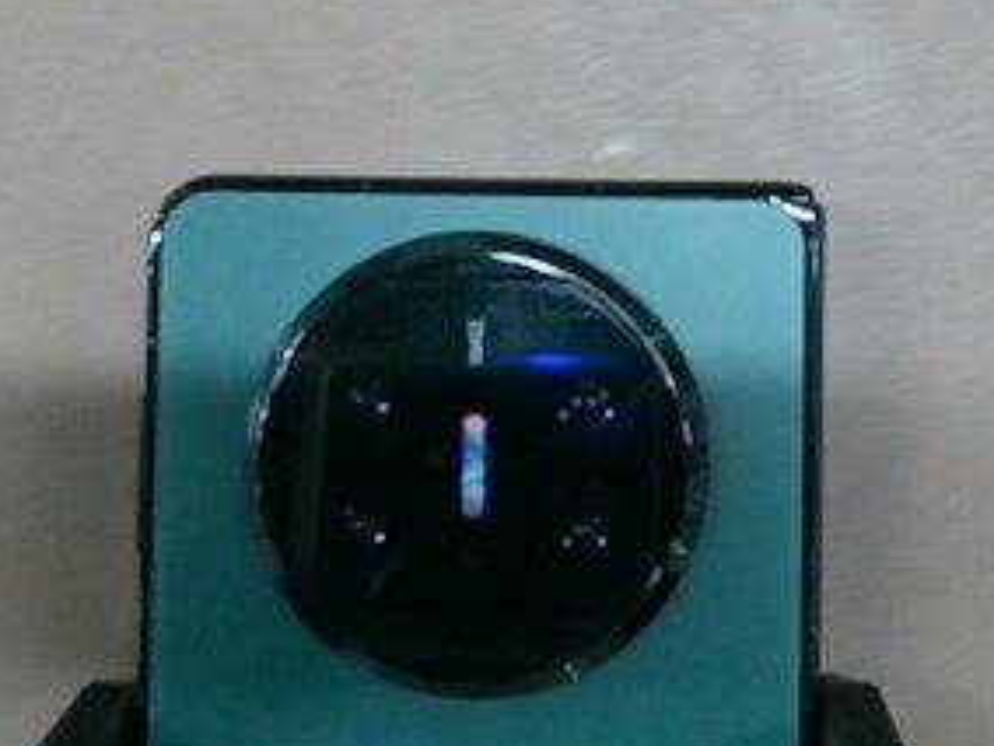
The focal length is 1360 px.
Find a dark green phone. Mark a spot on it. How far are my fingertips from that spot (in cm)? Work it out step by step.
Where the fingertips would meet: at (478, 735), depth ~ 16.4 cm
Dark green phone: at (474, 667), depth ~ 13.1 cm
Ahead = object depth - fingertip depth = 13.1 - 16.4 = -3.3 cm
Right of the fingertips ~ 0.2 cm
Down from the fingertips ~ -1.9 cm
Straight-line distance = sqrt(ahead**2 + right**2 + down**2) = sqrt((-3.3)**2 + 0.2**2 + (-1.9)**2) = 3.8 cm
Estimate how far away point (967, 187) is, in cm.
15.4
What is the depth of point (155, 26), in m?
0.153
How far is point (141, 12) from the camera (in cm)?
15.3
